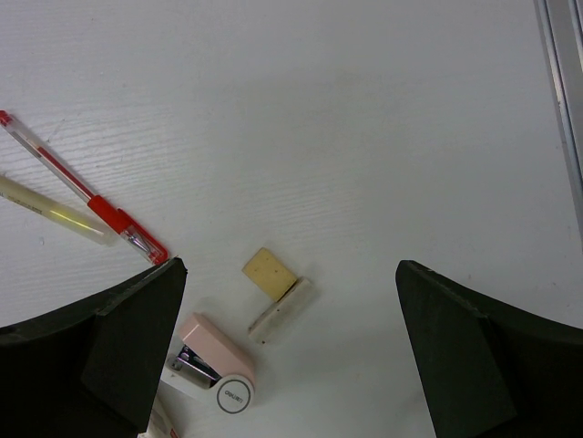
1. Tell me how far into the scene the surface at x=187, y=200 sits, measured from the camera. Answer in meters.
Depth: 0.248 meters.
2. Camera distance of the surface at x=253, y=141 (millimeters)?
256 millimeters from the camera.
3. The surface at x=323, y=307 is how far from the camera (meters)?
0.255 meters.
